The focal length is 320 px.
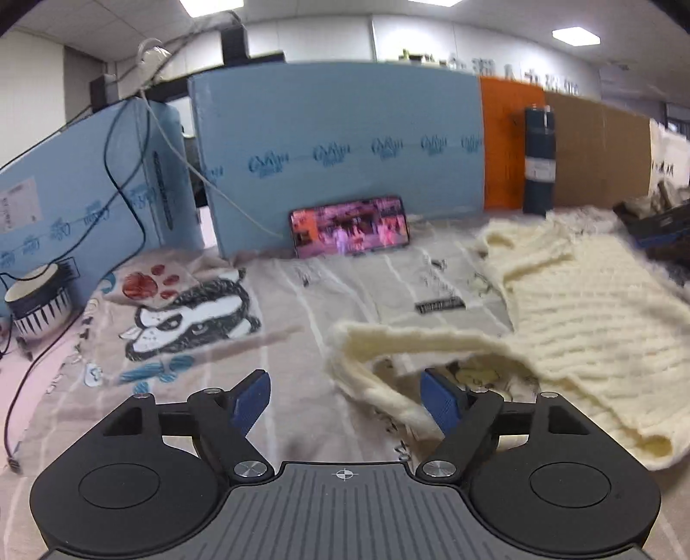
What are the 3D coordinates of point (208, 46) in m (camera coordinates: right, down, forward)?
(-1.715, -3.077, 2.804)

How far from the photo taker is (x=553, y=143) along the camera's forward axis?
466mm

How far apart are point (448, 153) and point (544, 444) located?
50.5cm

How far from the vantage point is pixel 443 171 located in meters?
0.480

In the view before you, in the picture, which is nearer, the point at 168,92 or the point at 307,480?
the point at 307,480

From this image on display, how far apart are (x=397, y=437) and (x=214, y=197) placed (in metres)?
0.362

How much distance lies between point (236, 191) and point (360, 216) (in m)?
0.170

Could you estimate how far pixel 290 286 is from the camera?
1.122ft

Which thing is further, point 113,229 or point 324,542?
point 113,229

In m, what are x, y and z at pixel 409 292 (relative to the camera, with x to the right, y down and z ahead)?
(0.059, -0.003, 0.302)

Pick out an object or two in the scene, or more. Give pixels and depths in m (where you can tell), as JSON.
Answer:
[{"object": "cream cable-knit sweater", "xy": [591, 319]}, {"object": "phone", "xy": [349, 233], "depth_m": 0.423}, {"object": "striped bowl", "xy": [37, 306]}]

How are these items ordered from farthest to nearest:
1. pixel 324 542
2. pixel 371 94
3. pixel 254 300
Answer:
pixel 371 94
pixel 254 300
pixel 324 542

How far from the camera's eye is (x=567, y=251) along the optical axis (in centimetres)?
31.1

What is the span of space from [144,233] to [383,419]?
0.404 metres

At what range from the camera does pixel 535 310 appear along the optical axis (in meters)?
0.242

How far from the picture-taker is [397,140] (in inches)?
16.96

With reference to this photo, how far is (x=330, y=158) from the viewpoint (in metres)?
0.408

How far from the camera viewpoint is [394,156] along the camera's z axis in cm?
43.9
